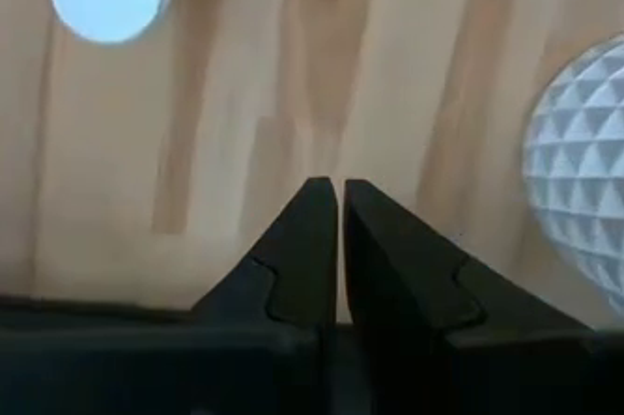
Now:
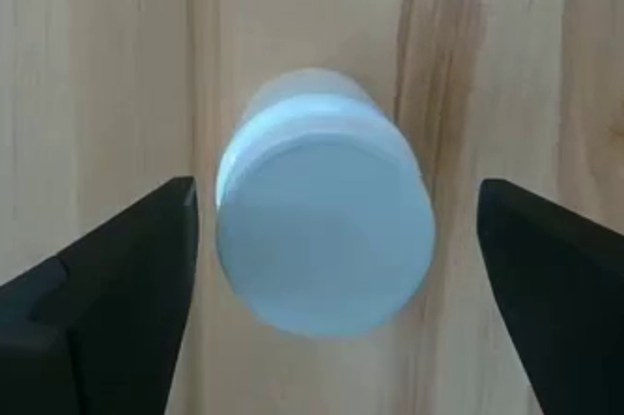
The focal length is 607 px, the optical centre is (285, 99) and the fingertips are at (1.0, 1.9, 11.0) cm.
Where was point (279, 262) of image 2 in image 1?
[78, 1]
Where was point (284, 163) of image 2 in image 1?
out of view
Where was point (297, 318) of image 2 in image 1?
[87, 33]
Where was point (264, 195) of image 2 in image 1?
out of view
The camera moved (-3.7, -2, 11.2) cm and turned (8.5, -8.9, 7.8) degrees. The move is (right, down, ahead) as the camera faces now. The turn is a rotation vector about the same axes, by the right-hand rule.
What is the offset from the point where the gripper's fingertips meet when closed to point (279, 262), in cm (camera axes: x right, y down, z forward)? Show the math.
Same point in image 1: (78, 1)
Lens distortion: small
Without the rotation = (78, 1) rotated by (-8.5, 8.9, -7.8) degrees = (175, 115)
Shift in y = 115 - 262 = -147 px
Pixels from centre = 115 - 99 = 16 px
Depth = (focal length * move down - pixels from centre * move ahead) / shift = (607 * (-2) - 16 * 11.2) / (-147) = (-1214 - 179.2) / (-147) = -1393.2 / (-147) = 9.5 cm
Right of the camera = (x - centre x) * depth / focal length = (279 - 285) * 9.5 / 607 = -0.1 cm
Down from the camera = (y - centre y) * depth / focal length = (262 - 99) * 9.5 / 607 = 2.6 cm
From the fingertips = (right, down, depth) - fingertips = (-0.1, 2.6, 9.5) - (1.0, 1.9, 11.0) = (-1.1, 0.7, -1.5) cm
Between the fingers? yes
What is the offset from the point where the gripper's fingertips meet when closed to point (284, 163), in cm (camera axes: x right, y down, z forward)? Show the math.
Same point in image 1: out of view, so can't triangulate
Estimated depth ~ 9.7 cm
Right of the camera = (x - centre x) * depth / focal length = (284 - 285) * 9.7 / 607 = 0.0 cm
Down from the camera = (y - centre y) * depth / focal length = (163 - 99) * 9.7 / 607 = 1.0 cm
From the fingertips = (right, down, depth) - fingertips = (0.0, 1.0, 9.7) - (1.0, 1.9, 11.0) = (-1.0, -0.9, -1.3) cm
Between the fingers? maybe
